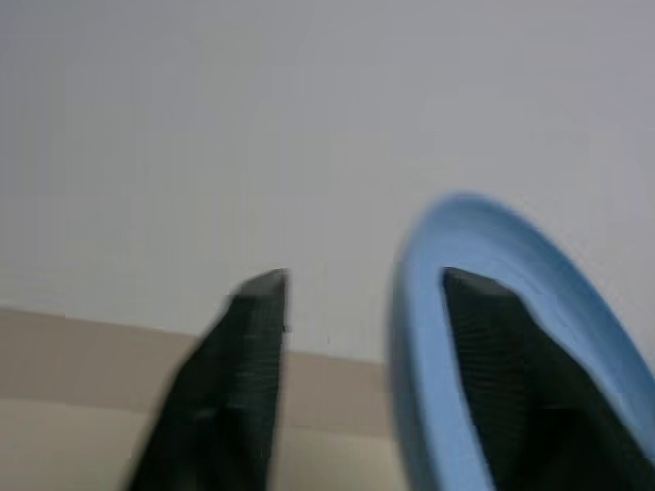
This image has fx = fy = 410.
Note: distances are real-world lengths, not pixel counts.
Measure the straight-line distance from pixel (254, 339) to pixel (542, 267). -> The straight-line distance between pixel (254, 339) and pixel (542, 267) is 0.228 m.
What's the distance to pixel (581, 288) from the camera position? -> Seen from the camera, pixel (581, 288) lies at a depth of 0.244 m.
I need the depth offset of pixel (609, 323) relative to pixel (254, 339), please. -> With pixel (254, 339) set to zero depth, pixel (609, 323) sits at 0.169 m.
